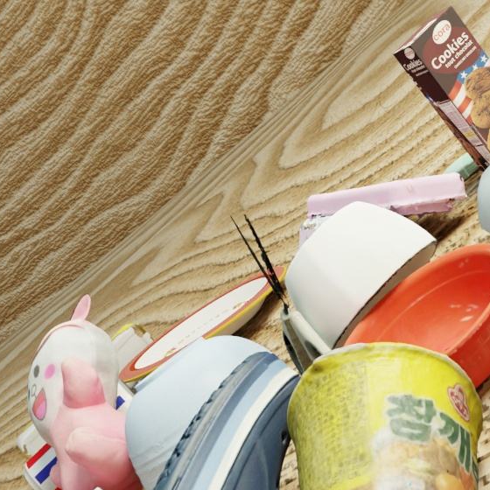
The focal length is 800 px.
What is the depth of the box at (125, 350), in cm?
100.4
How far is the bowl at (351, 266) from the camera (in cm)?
59.5
